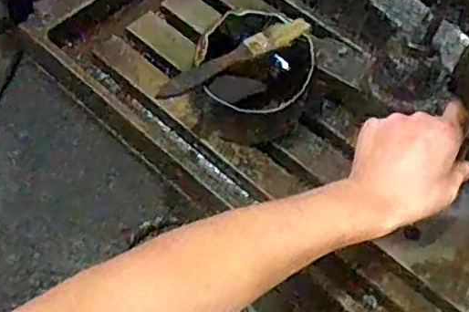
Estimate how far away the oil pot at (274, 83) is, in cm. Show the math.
Edge pixels: (252, 9), (252, 145)
True size across the line of sight: about 12.3 cm
Size in the image = 145 - 9 = 136 px
Focal length: about 580 px
Distance from the camera = focal length * true size / size in the image = 580 * 12.3 / 136 = 52.5 cm
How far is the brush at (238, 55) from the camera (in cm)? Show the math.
Edge pixels: (155, 97), (306, 21)
True size across the line of sight: about 14.5 cm
Size in the image = sqrt((306 - 155)^2 + (97 - 21)^2) = 169 px
Distance from the camera = focal length * true size / size in the image = 580 * 14.5 / 169 = 49.8 cm
